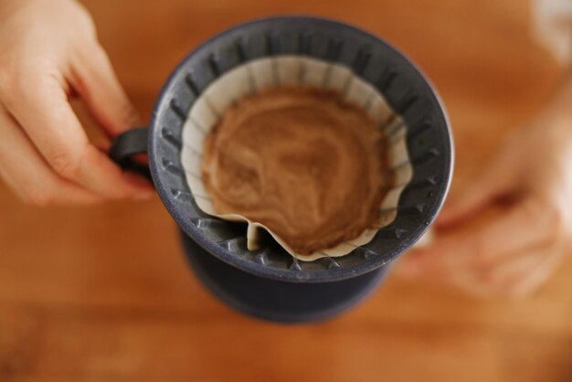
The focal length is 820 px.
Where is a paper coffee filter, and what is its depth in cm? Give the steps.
Position in the image: (294, 77)
Endpoints: (192, 108), (407, 159)
Span in the image = √((407 − 192)² + (159 − 108)²) = 221 px
Actual span ≈ 9.0 cm
Distance from the camera = focal length × actual span ÷ span in the image = 820 × 9.0 ÷ 221 = 33.4 cm
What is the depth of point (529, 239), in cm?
37.0
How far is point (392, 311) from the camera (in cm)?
38.7
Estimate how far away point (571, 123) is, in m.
0.38
